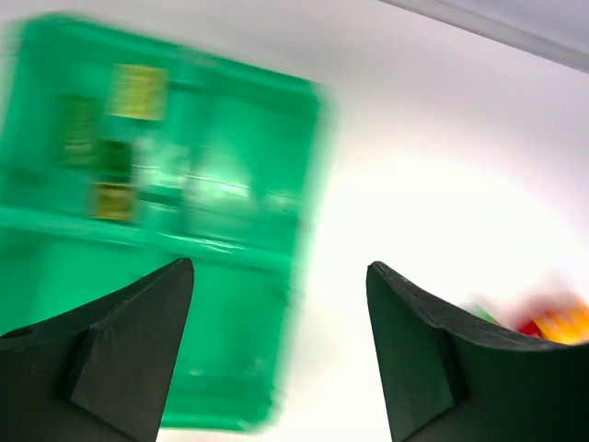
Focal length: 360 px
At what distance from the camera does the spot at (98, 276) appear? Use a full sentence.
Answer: The camera is separated from the spot at (98, 276) by 33.9 centimetres.
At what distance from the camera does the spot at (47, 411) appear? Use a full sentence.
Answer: The camera is separated from the spot at (47, 411) by 6.5 centimetres.
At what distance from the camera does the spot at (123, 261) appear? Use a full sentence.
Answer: The camera is separated from the spot at (123, 261) by 34.2 centimetres.
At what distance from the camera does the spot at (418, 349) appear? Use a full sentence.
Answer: The camera is separated from the spot at (418, 349) by 8.8 centimetres.
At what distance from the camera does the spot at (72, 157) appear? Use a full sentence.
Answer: The camera is separated from the spot at (72, 157) by 32.2 centimetres.
